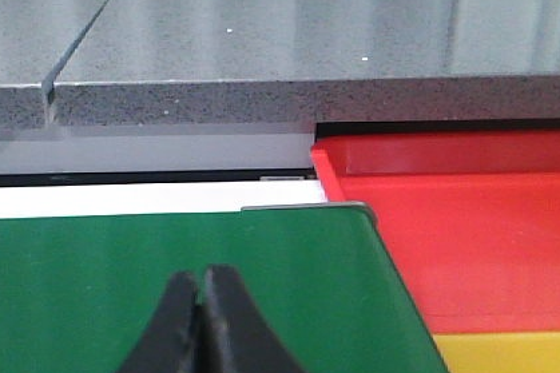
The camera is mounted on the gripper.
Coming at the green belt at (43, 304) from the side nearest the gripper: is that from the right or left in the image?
Right

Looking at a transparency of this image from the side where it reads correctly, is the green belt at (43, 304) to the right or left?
Left

